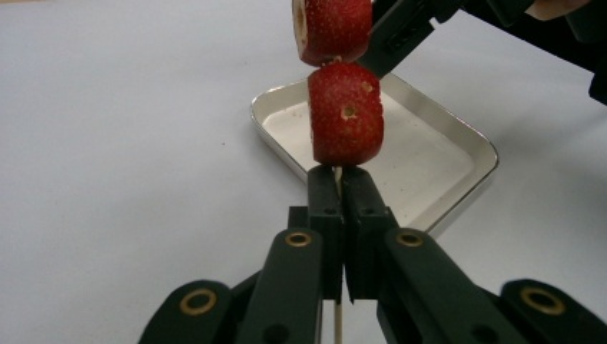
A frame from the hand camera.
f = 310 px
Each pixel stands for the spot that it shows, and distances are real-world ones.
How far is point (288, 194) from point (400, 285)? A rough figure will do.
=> approx 0.14 m
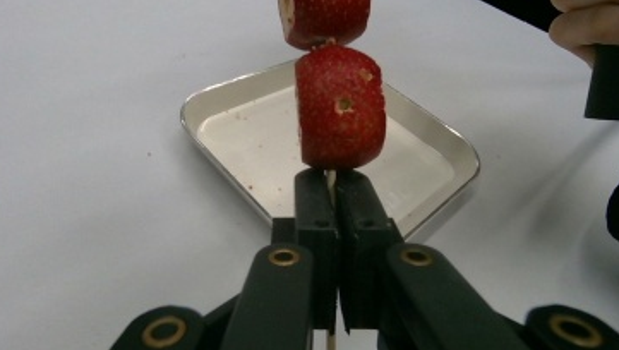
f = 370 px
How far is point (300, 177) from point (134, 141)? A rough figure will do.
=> approx 0.16 m
